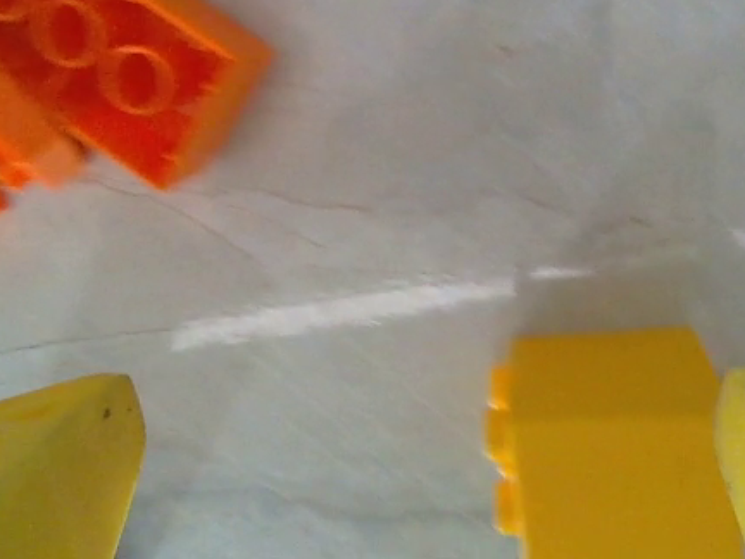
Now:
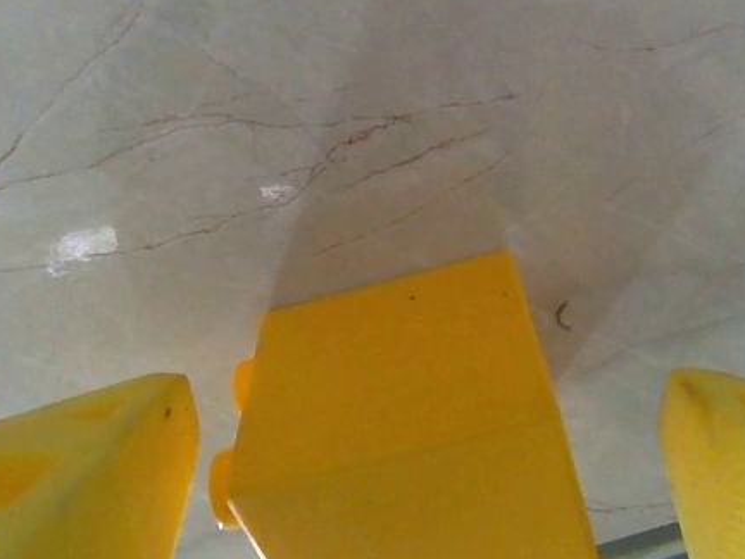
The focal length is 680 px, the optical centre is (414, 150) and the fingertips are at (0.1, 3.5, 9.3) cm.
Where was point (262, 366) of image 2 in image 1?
[522, 367]
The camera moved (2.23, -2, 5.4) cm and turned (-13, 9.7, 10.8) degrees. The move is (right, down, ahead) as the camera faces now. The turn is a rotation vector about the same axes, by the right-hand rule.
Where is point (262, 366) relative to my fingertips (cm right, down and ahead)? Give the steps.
Match in image 1: (522, 367)
Lens distortion: small
Corrected for the turn = (522, 367) rotated by (13, -9.7, -10.8) degrees = (426, 193)
Disparity in y = 193 - 366 = -173 px
Pixels from centre = 193 - 150 = 43 px
Depth = (focal length · move down - pixels from centre · move ahead) / disparity = (680 · (-2) - 43 · 5.4) / (-173) = (-1360 - 232.2) / (-173) = -1592.2 / (-173) = 9.2 cm
Right of the camera = (x - centre x) · depth / focal length = (262 - 414) · 9.2 / 680 = -2.1 cm
Down from the camera = (y - centre y) · depth / focal length = (366 - 150) · 9.2 / 680 = 2.9 cm
Offset = (right, down, depth) - fingertips = (-2.1, 2.9, 9.2) - (0.1, 3.5, 9.3) = (-2.2, -0.6, -0.1) cm
Between the fingers? maybe
